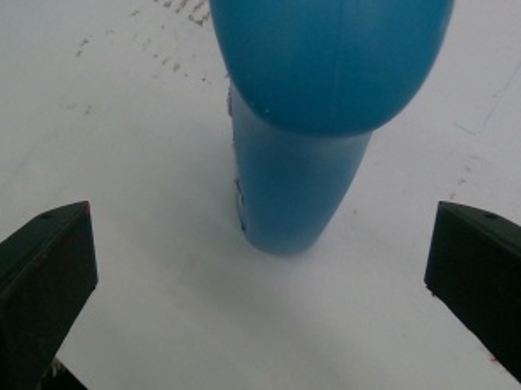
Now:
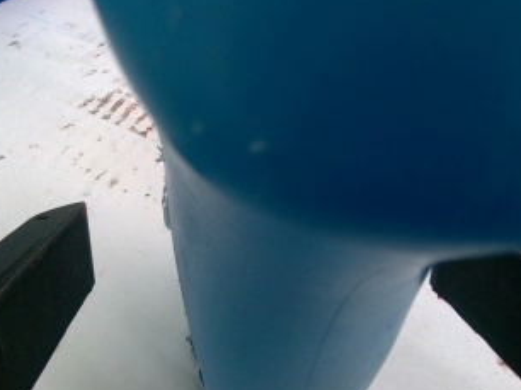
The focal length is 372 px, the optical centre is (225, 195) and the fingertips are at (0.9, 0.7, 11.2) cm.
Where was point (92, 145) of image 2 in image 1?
[157, 32]
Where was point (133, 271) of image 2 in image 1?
[194, 138]
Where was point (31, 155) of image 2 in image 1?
[109, 40]
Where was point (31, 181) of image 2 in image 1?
[111, 63]
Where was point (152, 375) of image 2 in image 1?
[209, 204]
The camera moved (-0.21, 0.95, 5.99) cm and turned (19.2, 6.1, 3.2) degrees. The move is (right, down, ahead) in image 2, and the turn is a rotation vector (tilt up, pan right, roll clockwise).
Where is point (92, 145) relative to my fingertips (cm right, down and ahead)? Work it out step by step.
Same point in image 1: (157, 32)
Lens distortion: small
With the camera's turn undone = (157, 32) rotated by (-19.2, -6.1, -3.2) degrees = (117, 169)
Parallax in x = 117 - 92 = 25 px
Pixels from centre = 117 - 225 = -108 px
Depth = (focal length · move right - pixels from centre · move ahead) / parallax = (372 · (-0.21) - (-108) · 5.99) / 25 = (-78.12 - (-646.92)) / 25 = 568.8 / 25 = 22.8 cm
Right of the camera = (x - centre x) · depth / focal length = (92 - 225) · 22.8 / 372 = -8.2 cm
Down from the camera = (y - centre y) · depth / focal length = (145 - 195) · 22.8 / 372 = -3.1 cm
From the fingertips = (right, down, depth) - fingertips = (-8.2, -3.1, 22.8) - (0.9, 0.7, 11.2) = (-9.1, -3.8, 11.6) cm
Between the fingers? no
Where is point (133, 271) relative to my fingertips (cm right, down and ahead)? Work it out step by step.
Same point in image 1: (194, 138)
Lens distortion: small
With the camera's turn undone = (194, 138) rotated by (-19.2, -6.1, -3.2) degrees = (153, 267)
Parallax in x = 153 - 133 = 20 px
Pixels from centre = 153 - 225 = -72 px
Depth = (focal length · move right - pixels from centre · move ahead) / parallax = (372 · (-0.21) - (-72) · 5.99) / 20 = (-78.12 - (-431.28)) / 20 = 353.16 / 20 = 17.7 cm
Right of the camera = (x - centre x) · depth / focal length = (133 - 225) · 17.7 / 372 = -4.4 cm
Down from the camera = (y - centre y) · depth / focal length = (271 - 195) · 17.7 / 372 = 3.6 cm
From the fingertips = (right, down, depth) - fingertips = (-4.4, 3.6, 17.7) - (0.9, 0.7, 11.2) = (-5.3, 2.9, 6.5) cm
Between the fingers? no
